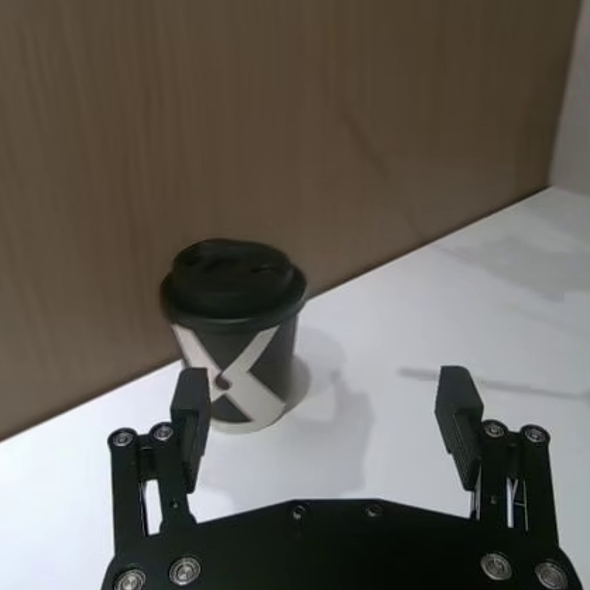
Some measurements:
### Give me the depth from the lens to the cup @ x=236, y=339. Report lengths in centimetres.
32.2

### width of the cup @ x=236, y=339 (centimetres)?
7.5

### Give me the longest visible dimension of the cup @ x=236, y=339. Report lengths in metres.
0.116

